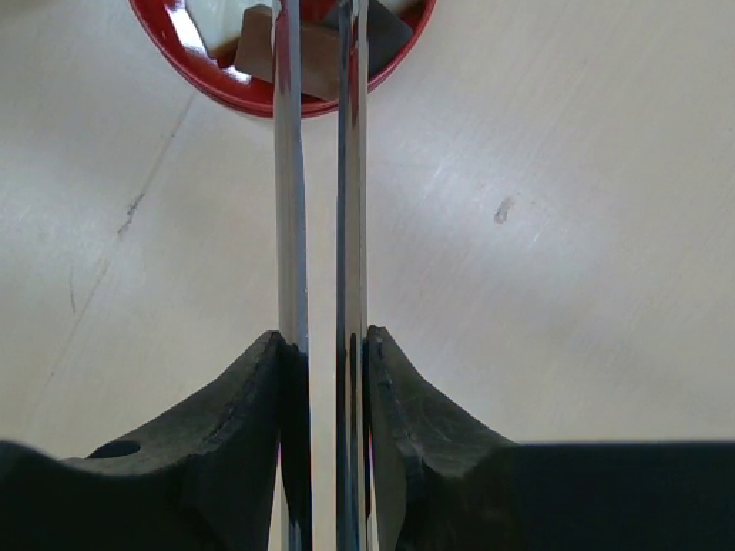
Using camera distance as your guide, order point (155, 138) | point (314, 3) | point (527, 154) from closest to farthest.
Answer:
1. point (314, 3)
2. point (155, 138)
3. point (527, 154)

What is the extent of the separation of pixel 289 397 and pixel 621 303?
0.19m

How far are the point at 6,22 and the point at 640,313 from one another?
29.6 cm

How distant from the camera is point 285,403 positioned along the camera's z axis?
13.4cm

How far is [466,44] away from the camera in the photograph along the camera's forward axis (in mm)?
230

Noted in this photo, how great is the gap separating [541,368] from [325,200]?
0.427ft

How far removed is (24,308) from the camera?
0.23 m

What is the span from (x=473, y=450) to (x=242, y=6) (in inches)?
6.59

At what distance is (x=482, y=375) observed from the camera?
26.7cm

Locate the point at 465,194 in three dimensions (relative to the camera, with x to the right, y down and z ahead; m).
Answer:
(0.042, -0.035, 0.245)

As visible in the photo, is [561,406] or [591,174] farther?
[561,406]

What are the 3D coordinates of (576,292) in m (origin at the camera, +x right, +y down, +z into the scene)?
(0.096, 0.008, 0.264)

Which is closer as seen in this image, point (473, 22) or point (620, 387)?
point (473, 22)

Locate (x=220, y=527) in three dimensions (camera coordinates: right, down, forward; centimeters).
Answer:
(-1.9, 3.2, 7.2)

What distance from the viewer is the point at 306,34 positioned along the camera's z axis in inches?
7.12

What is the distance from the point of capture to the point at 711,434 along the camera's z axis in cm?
29.4

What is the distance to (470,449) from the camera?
0.241 ft

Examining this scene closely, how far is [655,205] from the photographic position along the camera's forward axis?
26.0 cm

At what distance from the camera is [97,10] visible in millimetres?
207

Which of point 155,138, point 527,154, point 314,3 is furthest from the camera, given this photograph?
point 527,154

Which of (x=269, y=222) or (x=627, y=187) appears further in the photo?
(x=627, y=187)

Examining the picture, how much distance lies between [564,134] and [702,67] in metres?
0.07

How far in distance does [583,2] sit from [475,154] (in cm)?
7.6
